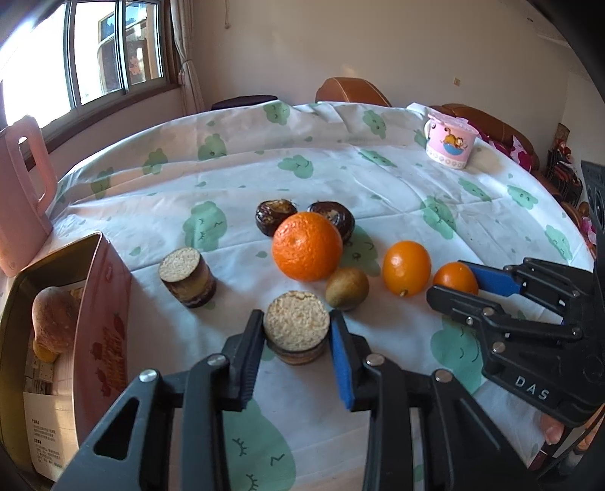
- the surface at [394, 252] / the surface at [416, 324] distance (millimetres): 51
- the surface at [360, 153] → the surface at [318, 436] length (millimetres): 353
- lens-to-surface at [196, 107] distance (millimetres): 1694
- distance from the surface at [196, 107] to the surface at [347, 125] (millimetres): 2085
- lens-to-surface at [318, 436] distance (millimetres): 91
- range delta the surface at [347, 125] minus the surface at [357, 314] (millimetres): 196
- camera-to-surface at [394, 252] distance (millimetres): 143
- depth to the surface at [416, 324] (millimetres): 135
